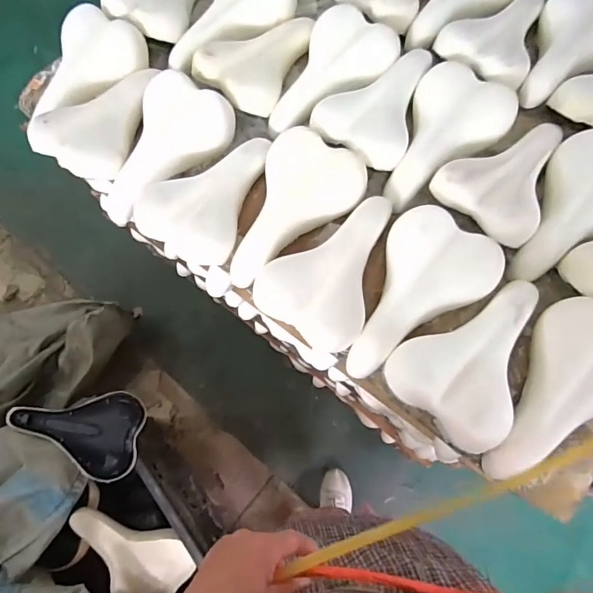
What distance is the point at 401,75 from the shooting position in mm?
688

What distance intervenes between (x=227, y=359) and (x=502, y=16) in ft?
3.407

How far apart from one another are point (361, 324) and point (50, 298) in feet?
4.038

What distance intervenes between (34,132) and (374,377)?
0.647m

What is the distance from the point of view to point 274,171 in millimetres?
653

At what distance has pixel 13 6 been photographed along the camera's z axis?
1875 mm

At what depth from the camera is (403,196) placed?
67.4cm

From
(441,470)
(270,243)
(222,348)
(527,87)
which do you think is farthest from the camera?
(222,348)

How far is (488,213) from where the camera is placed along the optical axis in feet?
2.015

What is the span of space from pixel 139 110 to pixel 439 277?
0.547m

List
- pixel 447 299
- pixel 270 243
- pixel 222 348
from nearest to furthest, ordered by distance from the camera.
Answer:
pixel 447 299 → pixel 270 243 → pixel 222 348

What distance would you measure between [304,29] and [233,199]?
1.208ft

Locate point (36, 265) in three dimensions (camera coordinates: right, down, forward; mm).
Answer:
(-907, -107, 1435)

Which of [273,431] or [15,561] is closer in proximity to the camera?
[15,561]

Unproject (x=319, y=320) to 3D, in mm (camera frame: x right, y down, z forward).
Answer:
(29, 34, 573)

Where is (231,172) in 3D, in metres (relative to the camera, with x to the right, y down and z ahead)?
(-0.101, -0.191, 0.659)

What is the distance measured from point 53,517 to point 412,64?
100.0 centimetres

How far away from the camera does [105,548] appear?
820 mm

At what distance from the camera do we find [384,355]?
587 millimetres

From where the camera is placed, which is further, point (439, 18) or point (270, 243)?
point (439, 18)

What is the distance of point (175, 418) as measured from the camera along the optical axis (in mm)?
1269

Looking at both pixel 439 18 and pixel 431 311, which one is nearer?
pixel 431 311

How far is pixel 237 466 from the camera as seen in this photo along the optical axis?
1.219 m
